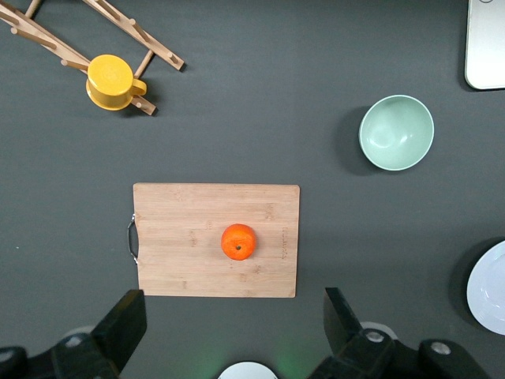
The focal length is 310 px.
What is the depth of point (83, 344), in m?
0.103
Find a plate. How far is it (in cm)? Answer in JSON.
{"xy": [486, 282], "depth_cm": 63.5}
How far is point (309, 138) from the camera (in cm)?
60.3
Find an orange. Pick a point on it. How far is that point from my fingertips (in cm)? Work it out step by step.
Where the fingertips would meet: at (235, 308), depth ≈ 16.4 cm
Orange: at (239, 237), depth ≈ 56.8 cm
Ahead = object depth - fingertip depth = 56.8 - 16.4 = 40.4 cm
Right of the fingertips ≈ -1.8 cm
Down from the fingertips ≈ 2.0 cm
Straight-line distance = sqrt(ahead^2 + right^2 + down^2) = sqrt(40.4^2 + (-1.8)^2 + 2.0^2) = 40.5 cm
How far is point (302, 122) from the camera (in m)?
0.598
